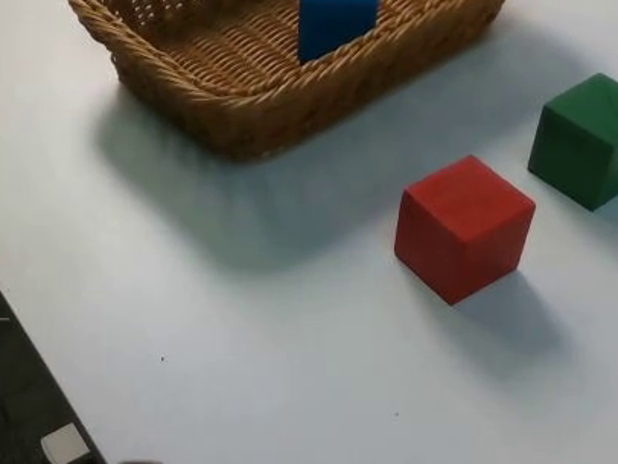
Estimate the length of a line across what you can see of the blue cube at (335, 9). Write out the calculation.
Physical size ≈ 4.9 cm
Endpoints: (300, 7), (376, 13)
Apparent size = √((376 - 300)² + (13 - 7)²) = 76 px
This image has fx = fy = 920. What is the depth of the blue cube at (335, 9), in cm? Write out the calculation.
Depth = focal length · physical size / apparent size = 920 · 4.9 / 76 = 59.3 cm
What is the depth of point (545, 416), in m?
0.447
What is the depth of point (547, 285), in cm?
50.4
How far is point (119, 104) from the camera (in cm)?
63.4
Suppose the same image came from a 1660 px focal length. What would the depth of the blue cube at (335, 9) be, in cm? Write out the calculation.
Depth = focal length · physical size / apparent size = 1660 · 4.9 / 76 = 107.0 cm
